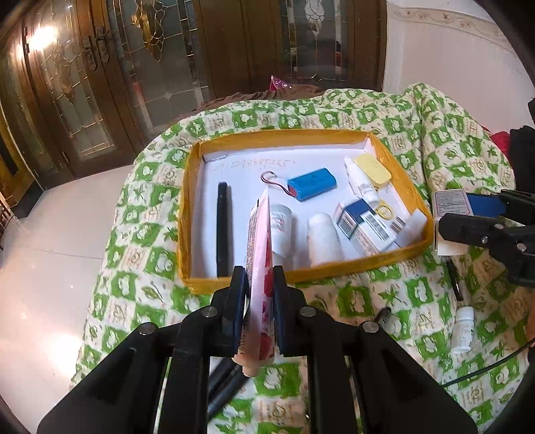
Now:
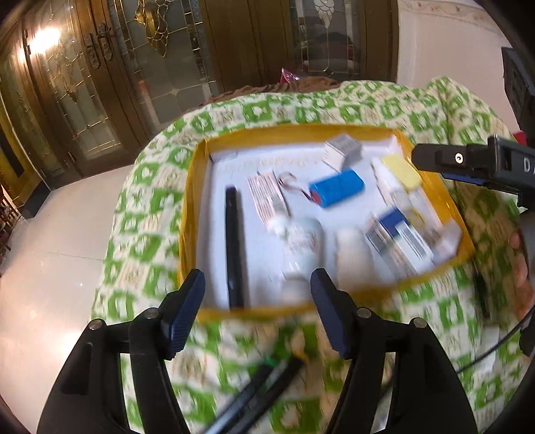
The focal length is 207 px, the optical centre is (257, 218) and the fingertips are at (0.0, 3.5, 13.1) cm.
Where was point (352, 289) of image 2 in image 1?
[320, 265]
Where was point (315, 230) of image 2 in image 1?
[283, 214]
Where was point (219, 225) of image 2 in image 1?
[211, 214]
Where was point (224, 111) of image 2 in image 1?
[215, 118]
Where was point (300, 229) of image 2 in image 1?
[272, 215]
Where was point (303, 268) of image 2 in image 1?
[277, 245]
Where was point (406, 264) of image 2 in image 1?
[370, 245]
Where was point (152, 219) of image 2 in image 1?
[152, 211]
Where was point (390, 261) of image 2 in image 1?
[356, 244]
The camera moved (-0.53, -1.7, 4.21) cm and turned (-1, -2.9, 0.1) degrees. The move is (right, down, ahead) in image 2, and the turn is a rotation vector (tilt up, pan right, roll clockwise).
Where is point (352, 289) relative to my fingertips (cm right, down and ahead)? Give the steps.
Match in image 1: (320, 265)
Lens distortion: too large to triangulate
Depth ≈ 14.5 cm
Right of the camera ≈ 7.6 cm
Down from the camera ≈ 5.6 cm
Offset = (right, down, depth) - fingertips = (7.6, 5.6, 14.5) - (0.0, 3.5, 13.1) = (7.6, 2.1, 1.4) cm
If I closed now, would that point be between the fingertips? no
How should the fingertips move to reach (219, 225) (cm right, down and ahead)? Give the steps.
Match in image 1: (211, 214)
Lens distortion: small
Corrected for the turn = (211, 214) rotated by (1, 2.9, -0.1) degrees = (222, 211)
Parallax in y = 211 - 225 = -14 px
Pixels from centre = 211 - 218 = -7 px
Depth = (focal length × move down - pixels from centre × move ahead) / parallax = (207 × (-1.7) - (-7) × 4.21) / (-14) = (-351.9 - (-29.47)) / (-14) = -322.43 / (-14) = 23.0 cm
Right of the camera = (x - centre x) × depth / focal length = (219 - 257) × 23.0 / 207 = -4.2 cm
Down from the camera = (y - centre y) × depth / focal length = (225 - 218) × 23.0 / 207 = 0.8 cm
Offset = (right, down, depth) - fingertips = (-4.2, 0.8, 23.0) - (0.0, 3.5, 13.1) = (-4.2, -2.7, 9.9) cm
If I closed now, would that point be between the fingertips? no
